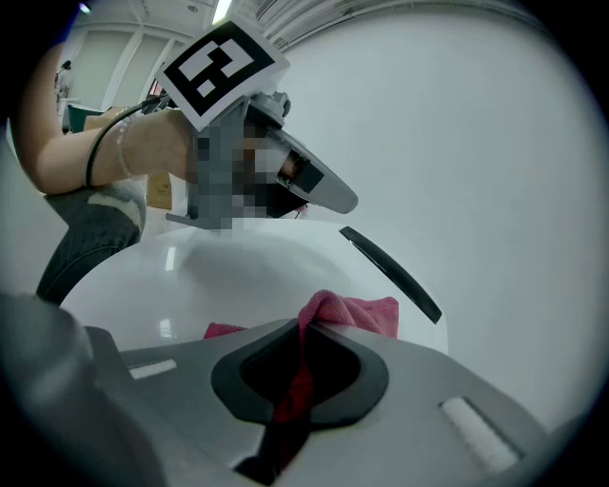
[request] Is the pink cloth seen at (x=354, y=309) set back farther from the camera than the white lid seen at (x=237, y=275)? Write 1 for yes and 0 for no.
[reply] 0
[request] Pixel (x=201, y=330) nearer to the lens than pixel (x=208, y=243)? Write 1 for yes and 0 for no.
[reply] 1
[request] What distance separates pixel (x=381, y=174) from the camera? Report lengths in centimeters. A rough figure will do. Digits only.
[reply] 49
